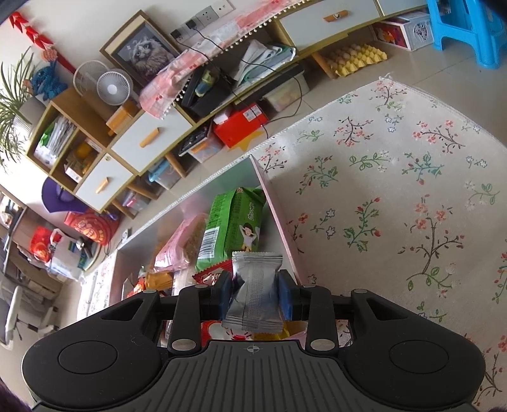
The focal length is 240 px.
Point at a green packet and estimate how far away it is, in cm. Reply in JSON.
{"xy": [233, 228], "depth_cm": 20.9}
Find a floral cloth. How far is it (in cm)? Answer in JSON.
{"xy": [391, 186], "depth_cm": 18.7}
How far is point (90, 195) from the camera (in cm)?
105.5
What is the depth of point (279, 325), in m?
0.11
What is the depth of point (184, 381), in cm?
4.3
